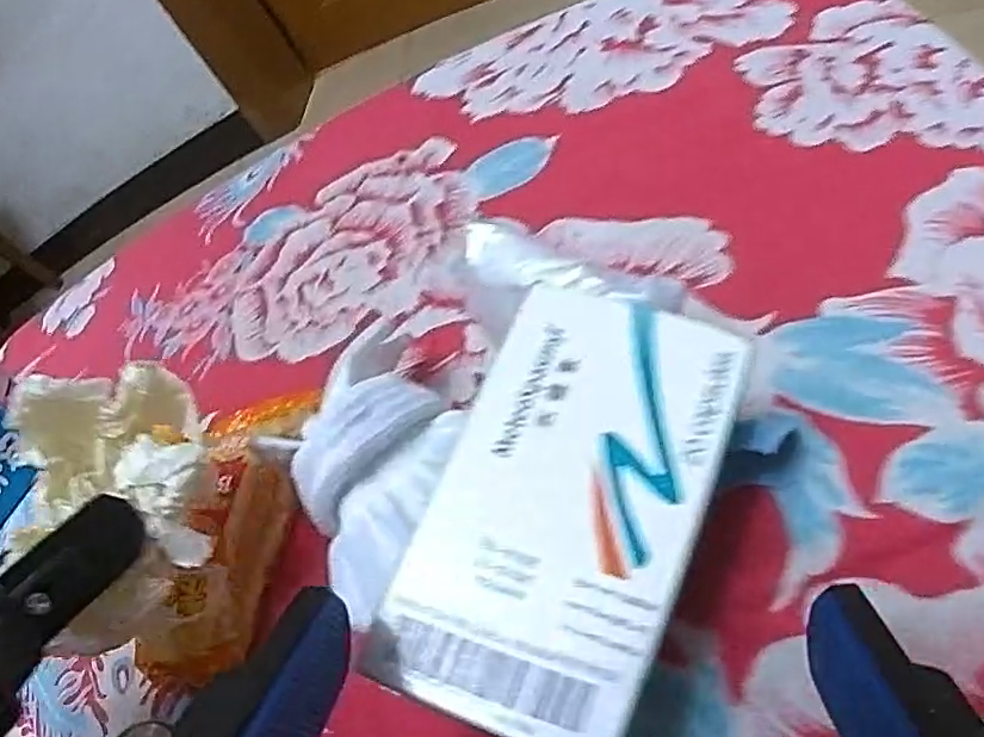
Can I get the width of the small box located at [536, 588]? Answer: 0.048 m
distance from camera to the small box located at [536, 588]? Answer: 0.125 m
